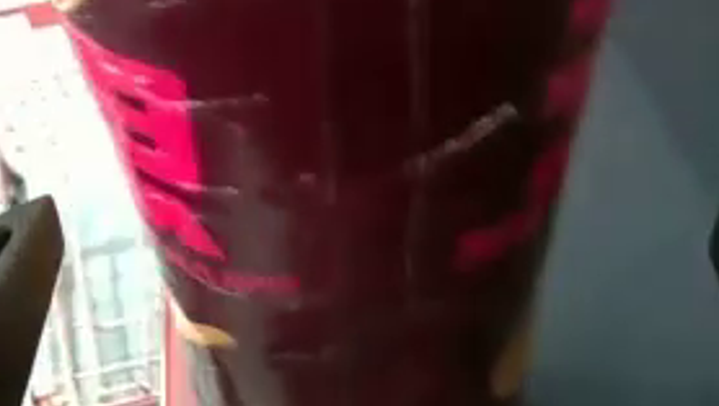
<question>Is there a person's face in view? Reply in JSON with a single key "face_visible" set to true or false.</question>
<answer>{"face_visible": false}</answer>
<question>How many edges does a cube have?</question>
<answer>A cube has 12 edges.</answer>
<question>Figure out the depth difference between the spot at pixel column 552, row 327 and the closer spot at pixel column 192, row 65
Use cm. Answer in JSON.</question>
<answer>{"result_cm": 14.3}</answer>
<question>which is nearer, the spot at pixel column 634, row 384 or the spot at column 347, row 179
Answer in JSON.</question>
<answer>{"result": "spot at column 347, row 179"}</answer>
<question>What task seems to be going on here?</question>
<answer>Gripping or handling a packaged item</answer>
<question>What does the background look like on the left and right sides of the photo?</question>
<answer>The left side is bright and washed out, while the right side is a plain grey-blue surface.</answer>
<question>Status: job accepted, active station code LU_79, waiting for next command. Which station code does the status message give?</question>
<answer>The active station code is LU_79.</answer>
